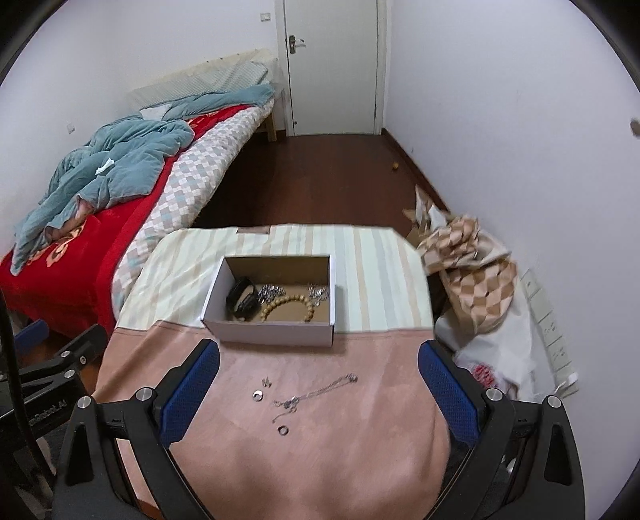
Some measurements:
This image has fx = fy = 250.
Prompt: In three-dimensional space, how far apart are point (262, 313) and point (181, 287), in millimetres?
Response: 181

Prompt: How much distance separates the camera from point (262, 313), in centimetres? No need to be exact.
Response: 38

